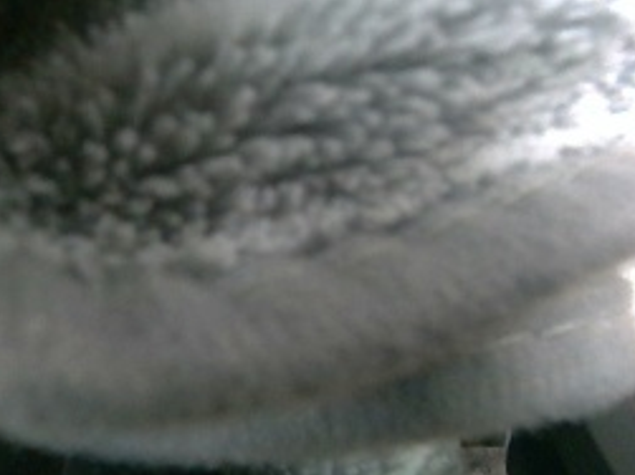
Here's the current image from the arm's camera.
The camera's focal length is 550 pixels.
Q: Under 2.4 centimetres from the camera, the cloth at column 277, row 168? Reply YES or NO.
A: NO
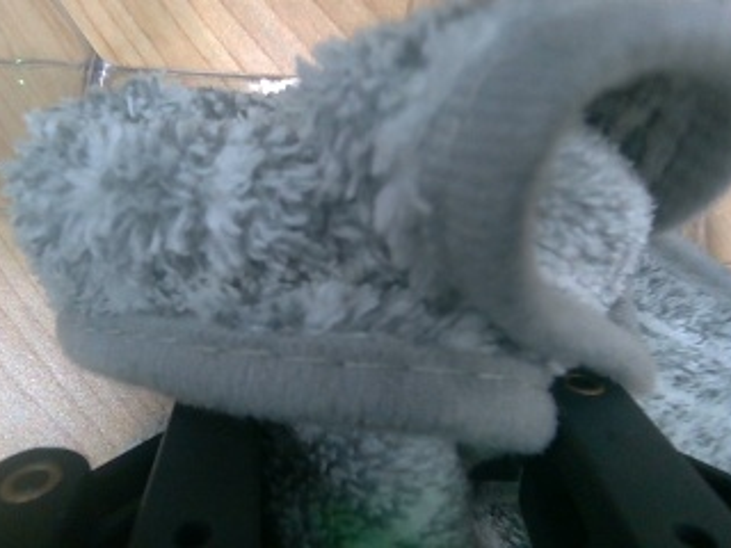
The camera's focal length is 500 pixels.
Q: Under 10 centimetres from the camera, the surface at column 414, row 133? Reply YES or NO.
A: YES
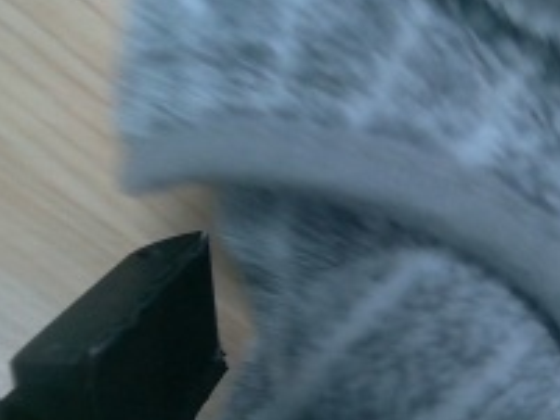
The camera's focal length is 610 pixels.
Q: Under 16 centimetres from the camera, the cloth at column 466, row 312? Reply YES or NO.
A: YES
